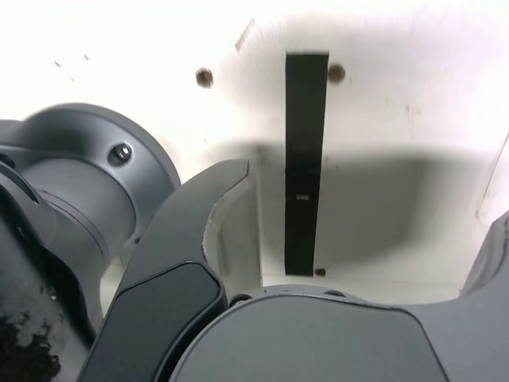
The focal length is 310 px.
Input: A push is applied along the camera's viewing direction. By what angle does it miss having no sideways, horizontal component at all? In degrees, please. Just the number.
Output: 33
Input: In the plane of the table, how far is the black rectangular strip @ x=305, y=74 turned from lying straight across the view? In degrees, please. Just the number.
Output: 87
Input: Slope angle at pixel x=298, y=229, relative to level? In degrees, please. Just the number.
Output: 0
